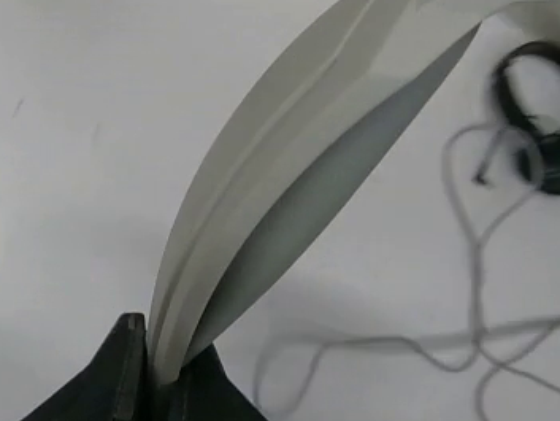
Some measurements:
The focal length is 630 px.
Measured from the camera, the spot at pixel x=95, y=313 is 47.6 cm away.
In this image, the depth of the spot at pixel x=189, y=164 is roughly 53.4 cm.
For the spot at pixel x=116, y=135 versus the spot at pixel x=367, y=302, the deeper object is the spot at pixel x=367, y=302.
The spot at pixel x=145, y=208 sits 50.9 cm from the camera.
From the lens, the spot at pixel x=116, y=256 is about 49.1 cm away.
